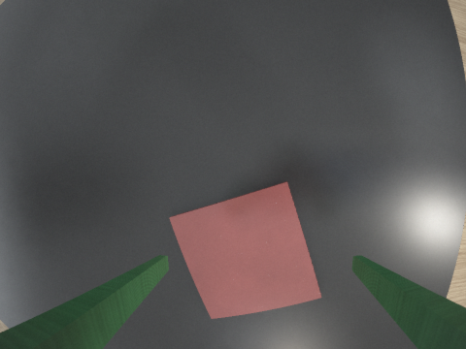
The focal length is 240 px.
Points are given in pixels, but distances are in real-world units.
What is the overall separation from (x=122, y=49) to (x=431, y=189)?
13.05 inches

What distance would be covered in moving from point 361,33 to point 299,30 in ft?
0.183

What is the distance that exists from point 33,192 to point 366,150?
0.412 m

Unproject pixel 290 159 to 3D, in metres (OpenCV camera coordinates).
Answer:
(0.045, -0.012, 0.188)

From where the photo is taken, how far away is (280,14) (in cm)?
18.2

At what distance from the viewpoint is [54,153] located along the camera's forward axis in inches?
9.98

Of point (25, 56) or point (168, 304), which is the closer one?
point (168, 304)

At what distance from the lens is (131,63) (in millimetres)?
219

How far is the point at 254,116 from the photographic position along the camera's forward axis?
0.633 feet

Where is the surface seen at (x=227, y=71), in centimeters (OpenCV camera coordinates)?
(-0.6, -8.7, 19.6)

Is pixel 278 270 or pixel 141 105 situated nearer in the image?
pixel 278 270

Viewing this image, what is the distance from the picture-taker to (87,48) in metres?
0.235

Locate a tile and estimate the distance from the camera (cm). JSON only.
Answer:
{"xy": [247, 253], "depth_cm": 19.5}

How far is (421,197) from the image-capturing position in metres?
0.163

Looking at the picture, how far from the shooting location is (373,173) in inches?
6.80

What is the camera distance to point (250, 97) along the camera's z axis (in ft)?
0.632

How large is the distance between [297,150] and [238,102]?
62 millimetres
